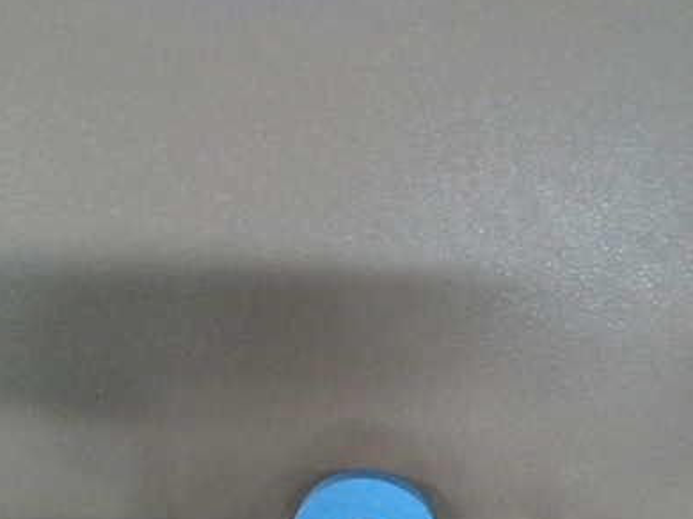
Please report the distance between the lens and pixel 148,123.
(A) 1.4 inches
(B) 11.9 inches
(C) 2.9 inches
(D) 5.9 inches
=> D
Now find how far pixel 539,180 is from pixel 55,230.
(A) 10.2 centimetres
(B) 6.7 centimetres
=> A
